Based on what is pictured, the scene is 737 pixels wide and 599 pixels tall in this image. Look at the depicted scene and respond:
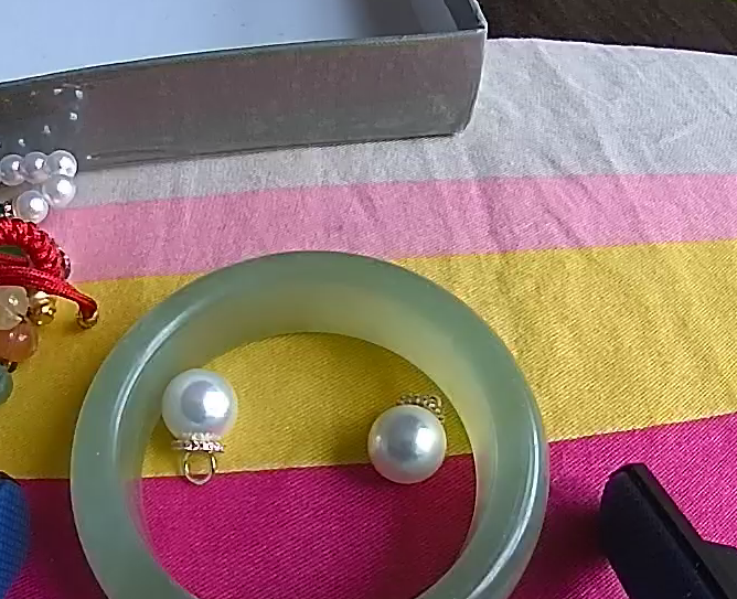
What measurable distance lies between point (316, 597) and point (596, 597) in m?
0.049

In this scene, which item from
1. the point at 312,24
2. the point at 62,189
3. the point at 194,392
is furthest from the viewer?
the point at 312,24

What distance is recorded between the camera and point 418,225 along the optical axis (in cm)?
15.3

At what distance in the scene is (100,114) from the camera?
0.144 metres

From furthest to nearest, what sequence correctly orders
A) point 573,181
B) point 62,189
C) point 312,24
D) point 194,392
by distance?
point 312,24 → point 573,181 → point 62,189 → point 194,392

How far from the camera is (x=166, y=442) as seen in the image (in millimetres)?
119

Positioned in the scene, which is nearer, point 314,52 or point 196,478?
point 196,478

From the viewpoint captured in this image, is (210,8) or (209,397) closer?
(209,397)

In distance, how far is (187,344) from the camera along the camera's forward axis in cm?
11.6

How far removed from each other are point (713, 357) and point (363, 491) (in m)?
0.082

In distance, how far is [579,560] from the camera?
4.34 inches

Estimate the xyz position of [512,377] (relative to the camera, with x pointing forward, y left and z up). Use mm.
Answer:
(109, -24, -13)

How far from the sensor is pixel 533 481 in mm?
100

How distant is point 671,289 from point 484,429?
67 millimetres

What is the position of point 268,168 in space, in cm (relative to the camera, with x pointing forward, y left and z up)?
(16.0, 2.4, 3.2)

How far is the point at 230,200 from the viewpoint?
154 mm

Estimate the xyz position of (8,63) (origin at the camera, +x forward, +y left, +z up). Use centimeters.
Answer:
(18.2, 11.1, 7.4)

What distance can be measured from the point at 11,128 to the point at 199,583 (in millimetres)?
111

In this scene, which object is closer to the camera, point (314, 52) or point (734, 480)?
point (734, 480)

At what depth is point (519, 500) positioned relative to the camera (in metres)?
0.098

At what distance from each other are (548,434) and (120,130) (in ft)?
0.380

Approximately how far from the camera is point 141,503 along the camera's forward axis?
107 millimetres

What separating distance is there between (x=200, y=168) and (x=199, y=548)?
3.59 inches
